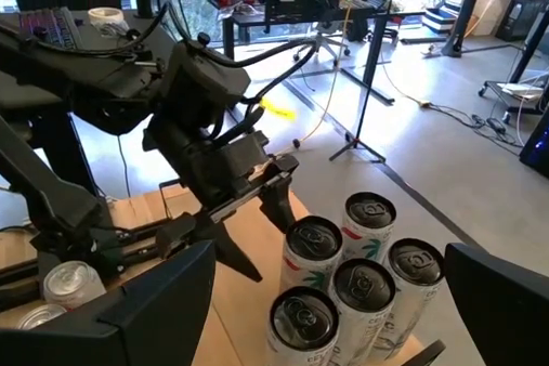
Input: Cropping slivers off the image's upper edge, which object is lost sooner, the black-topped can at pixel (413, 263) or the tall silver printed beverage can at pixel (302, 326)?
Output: The black-topped can
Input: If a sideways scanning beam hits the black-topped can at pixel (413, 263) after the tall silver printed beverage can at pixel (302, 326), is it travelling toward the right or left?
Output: Right
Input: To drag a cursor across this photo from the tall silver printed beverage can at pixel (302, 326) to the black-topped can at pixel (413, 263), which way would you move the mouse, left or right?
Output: Right
